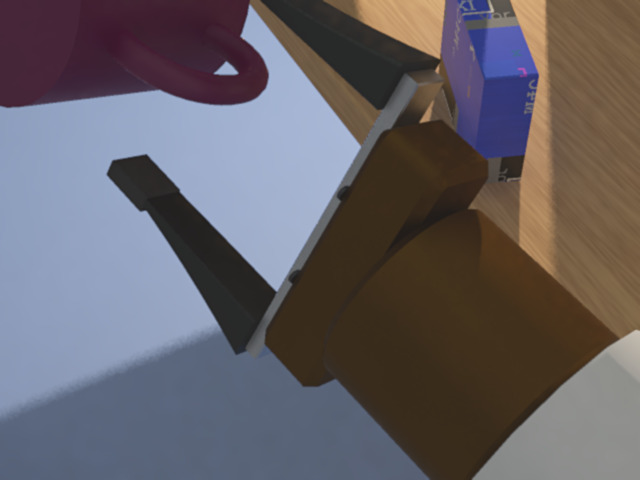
Operator: I'd like the distance from the camera to the mug @ (119, 38).
Robot: 14 inches.
Operator: What's the distance between the box @ (489, 82) and the mug @ (119, 38)?
Robot: 10 inches.
Operator: How far back from the lens is the box @ (489, 82)?
Robot: 22 inches.
Operator: Please estimate how far the spot at (86, 263) lies from the spot at (120, 34).
Robot: 45 inches.
Operator: How far into the scene is the spot at (460, 9), counting from the camera?
Robot: 24 inches.
Operator: Checking: how far is the spot at (522, 6) from my camera right now?
Robot: 29 inches.
